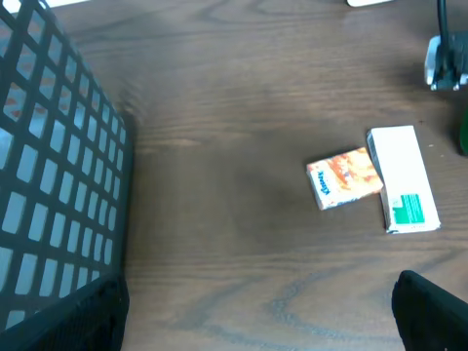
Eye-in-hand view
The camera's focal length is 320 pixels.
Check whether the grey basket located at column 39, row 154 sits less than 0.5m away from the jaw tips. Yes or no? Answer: yes
